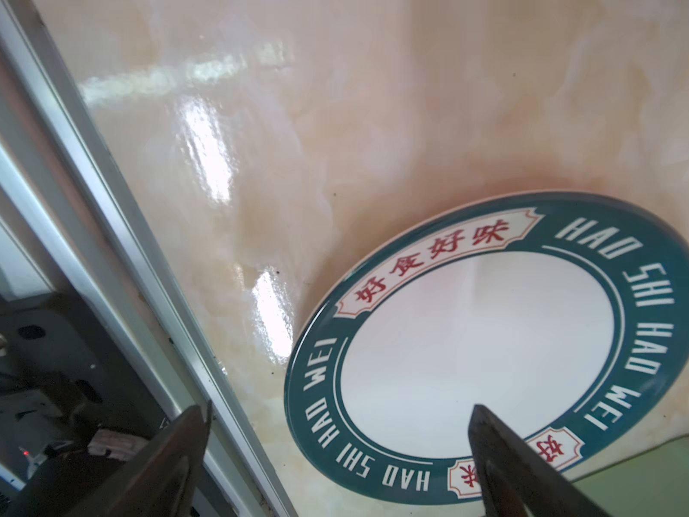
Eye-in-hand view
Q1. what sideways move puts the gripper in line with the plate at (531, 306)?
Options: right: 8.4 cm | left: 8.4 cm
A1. right: 8.4 cm

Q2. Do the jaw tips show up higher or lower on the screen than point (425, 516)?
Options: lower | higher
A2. higher

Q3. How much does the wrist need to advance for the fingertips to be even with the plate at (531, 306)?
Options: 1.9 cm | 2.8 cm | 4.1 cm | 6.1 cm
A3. 4.1 cm

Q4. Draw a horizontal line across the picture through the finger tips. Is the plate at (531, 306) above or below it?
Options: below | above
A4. above

